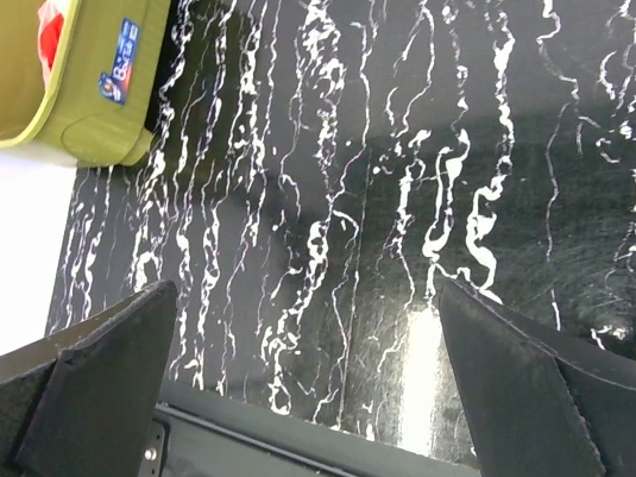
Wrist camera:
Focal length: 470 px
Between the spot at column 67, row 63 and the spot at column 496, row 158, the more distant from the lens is the spot at column 67, row 63.
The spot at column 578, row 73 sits fifteen inches from the camera.
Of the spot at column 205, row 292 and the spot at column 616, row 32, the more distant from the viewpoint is the spot at column 205, row 292.
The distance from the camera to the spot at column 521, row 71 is sixteen inches.
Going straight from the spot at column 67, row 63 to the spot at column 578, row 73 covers twenty-two inches.
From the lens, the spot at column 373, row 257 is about eighteen inches away.
